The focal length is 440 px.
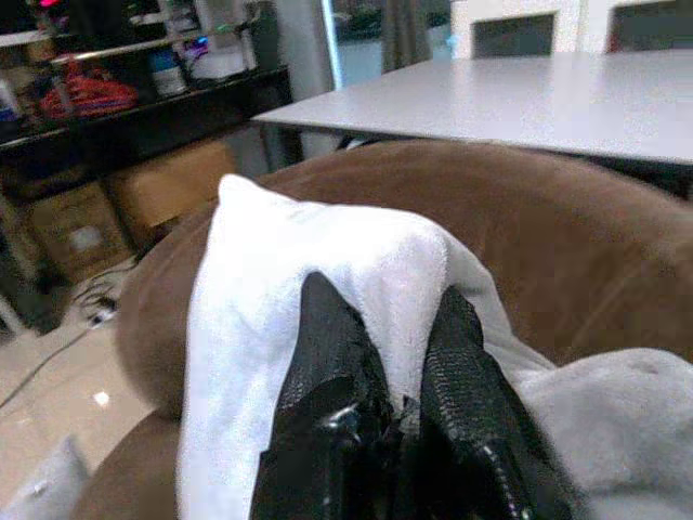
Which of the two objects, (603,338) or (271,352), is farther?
(603,338)

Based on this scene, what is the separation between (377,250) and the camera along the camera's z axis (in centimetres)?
7.6

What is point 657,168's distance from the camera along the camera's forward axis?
0.494 meters

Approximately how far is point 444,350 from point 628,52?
1249 millimetres

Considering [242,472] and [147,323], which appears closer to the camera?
[242,472]

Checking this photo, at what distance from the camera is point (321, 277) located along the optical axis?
8.4 centimetres

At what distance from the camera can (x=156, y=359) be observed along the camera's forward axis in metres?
0.661

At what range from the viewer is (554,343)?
443 millimetres

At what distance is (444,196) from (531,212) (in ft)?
0.365

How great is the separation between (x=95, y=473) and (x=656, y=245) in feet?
2.644

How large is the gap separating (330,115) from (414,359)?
0.906m

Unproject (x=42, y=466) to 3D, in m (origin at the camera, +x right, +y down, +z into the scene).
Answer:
(-0.491, 0.338, 0.707)

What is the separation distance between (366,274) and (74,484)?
2.825ft

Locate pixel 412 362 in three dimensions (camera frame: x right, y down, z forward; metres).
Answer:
(0.010, 0.016, 0.065)

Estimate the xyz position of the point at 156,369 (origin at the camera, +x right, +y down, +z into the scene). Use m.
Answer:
(-0.290, 0.173, 0.666)

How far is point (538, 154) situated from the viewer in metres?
0.552

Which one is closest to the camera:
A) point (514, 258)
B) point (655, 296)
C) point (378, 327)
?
point (378, 327)

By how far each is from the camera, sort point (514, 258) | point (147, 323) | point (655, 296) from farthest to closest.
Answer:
point (147, 323)
point (514, 258)
point (655, 296)

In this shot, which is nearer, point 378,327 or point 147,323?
point 378,327

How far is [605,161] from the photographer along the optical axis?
0.525 m

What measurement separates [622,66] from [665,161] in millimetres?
567

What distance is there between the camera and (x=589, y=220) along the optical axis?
44.4 cm

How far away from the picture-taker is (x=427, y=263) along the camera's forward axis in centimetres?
7.5
